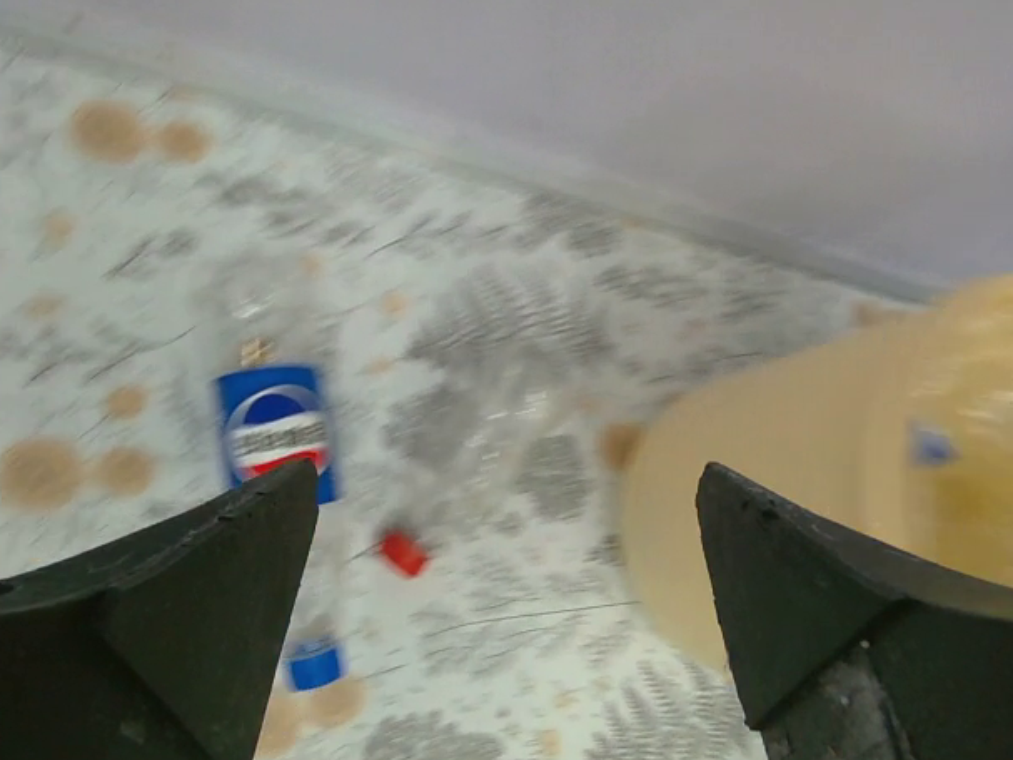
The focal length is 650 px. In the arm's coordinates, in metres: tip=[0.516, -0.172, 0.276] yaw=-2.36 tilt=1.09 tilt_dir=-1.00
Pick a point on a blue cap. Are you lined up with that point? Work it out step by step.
Blue cap: pixel (314, 667)
Spot straight below the gripper: (342, 494)
Offset right in the image ≈ -0.016 m
Offset up in the image ≈ -0.088 m
Image right, in the arm's axes = (cos(yaw), sin(yaw)) = (cos(-2.36), sin(-2.36)) = (-0.710, -0.704)
Image up, in the arm's axes = (-sin(yaw), cos(yaw)) = (0.704, -0.710)
Move = offset right × image right + offset up × image up = -0.016 × (-0.710, -0.704) + (-0.088) × (0.704, -0.710) = (-0.051, 0.074) m
Target = tip + move = (0.516, -0.172) + (-0.051, 0.074) = (0.465, -0.098) m
Length of the move = √((-0.051)² + 0.074²) = 0.090 m
Lined up (within 0.02 m)? 0.090 ≥ 0.02, so no
